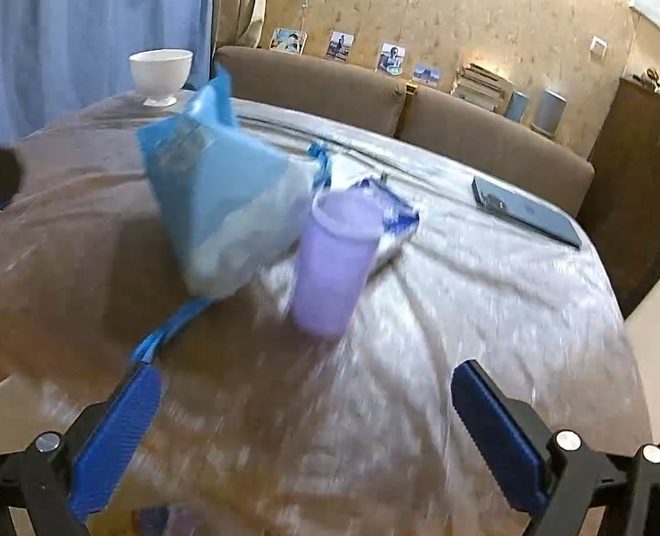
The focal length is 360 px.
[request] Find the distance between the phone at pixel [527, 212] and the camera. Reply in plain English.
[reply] In camera coordinates, the phone at pixel [527, 212] has a depth of 36.1 cm.
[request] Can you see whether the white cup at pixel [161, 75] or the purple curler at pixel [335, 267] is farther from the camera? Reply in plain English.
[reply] Of the white cup at pixel [161, 75] and the purple curler at pixel [335, 267], the more remote from the camera is the white cup.
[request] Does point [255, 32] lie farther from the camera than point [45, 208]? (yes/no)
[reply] Yes.
